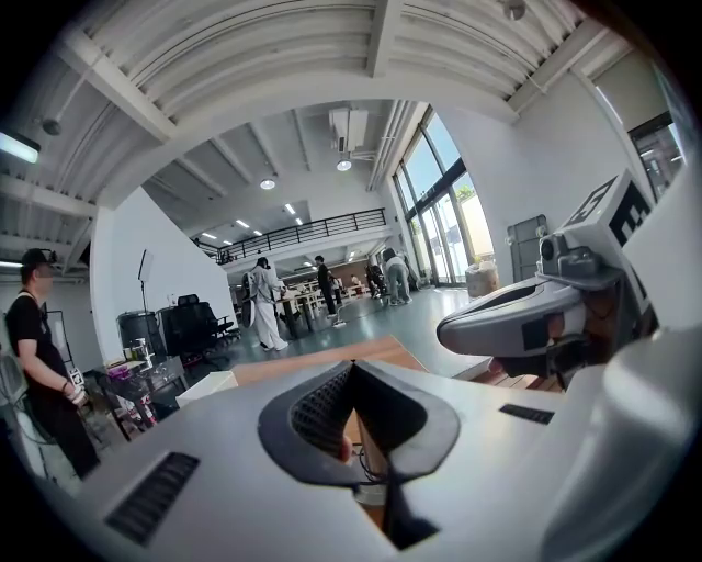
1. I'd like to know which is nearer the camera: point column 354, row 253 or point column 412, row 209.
Point column 412, row 209, by the look of it.
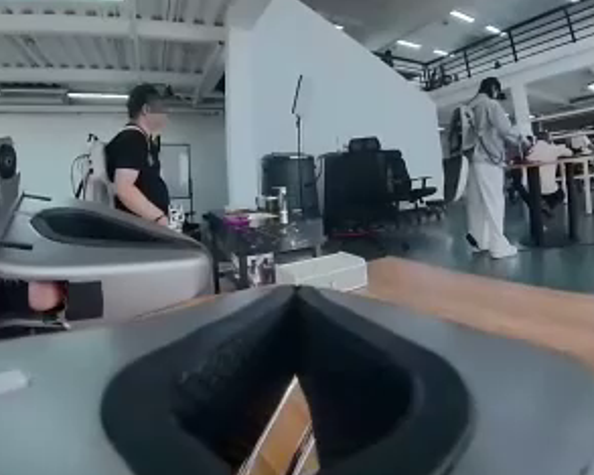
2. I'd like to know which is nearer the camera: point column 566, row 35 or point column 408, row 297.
Point column 408, row 297, by the look of it.
